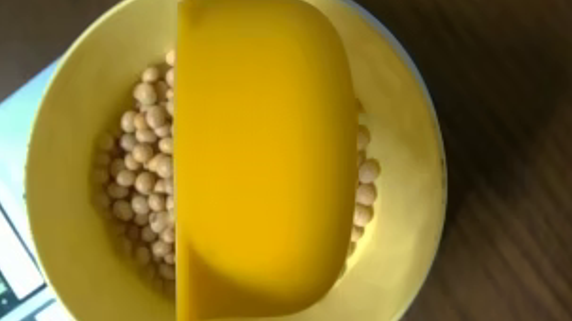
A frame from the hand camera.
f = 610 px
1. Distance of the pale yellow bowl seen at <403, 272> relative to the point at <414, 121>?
4.1 cm
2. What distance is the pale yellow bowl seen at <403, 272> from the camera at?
17.4 cm
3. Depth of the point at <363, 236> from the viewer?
20.7 cm
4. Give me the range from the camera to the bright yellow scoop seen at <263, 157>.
9.8 cm
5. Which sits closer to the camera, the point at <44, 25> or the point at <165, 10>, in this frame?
the point at <165, 10>
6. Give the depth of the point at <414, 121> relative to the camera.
17.6 cm
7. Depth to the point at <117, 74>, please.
19.3 cm
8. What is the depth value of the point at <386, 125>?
19.4 cm
